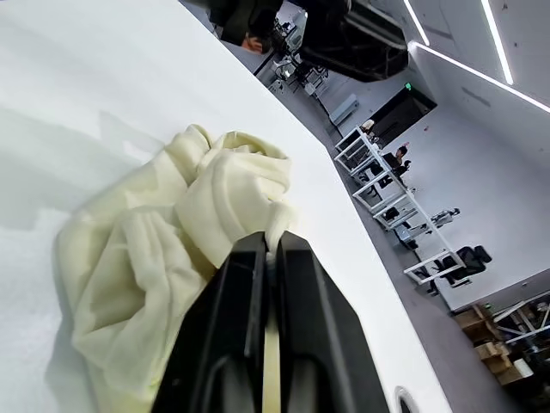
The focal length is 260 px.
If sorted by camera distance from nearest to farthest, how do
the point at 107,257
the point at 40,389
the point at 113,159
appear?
the point at 40,389, the point at 107,257, the point at 113,159

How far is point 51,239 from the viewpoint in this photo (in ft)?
0.380

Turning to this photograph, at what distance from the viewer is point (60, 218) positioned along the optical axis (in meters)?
0.123

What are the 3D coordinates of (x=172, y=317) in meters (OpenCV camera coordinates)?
(-0.041, 0.038, 0.104)

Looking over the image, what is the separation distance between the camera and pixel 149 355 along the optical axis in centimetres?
9.7

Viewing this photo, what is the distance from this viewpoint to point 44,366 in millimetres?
91

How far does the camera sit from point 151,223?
0.434ft

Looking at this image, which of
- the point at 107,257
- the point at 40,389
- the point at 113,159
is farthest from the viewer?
the point at 113,159

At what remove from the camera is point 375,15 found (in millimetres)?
134

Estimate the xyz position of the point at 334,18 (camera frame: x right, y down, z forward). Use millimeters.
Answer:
(30, -101, 130)

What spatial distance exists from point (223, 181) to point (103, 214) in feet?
0.201

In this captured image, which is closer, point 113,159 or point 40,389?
point 40,389

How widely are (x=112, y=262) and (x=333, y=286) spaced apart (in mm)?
101

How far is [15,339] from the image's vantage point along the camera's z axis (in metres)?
0.090

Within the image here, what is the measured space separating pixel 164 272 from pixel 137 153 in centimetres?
12.2

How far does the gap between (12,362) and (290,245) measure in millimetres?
102

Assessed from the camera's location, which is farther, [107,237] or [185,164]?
[185,164]

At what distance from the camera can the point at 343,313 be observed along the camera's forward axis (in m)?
0.064

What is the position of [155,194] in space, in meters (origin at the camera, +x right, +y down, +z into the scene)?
(-0.076, -0.017, 0.166)

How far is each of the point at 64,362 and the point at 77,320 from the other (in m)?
0.015

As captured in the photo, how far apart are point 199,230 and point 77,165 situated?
0.281ft

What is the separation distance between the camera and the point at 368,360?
0.055m

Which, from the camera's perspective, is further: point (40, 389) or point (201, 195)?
point (201, 195)
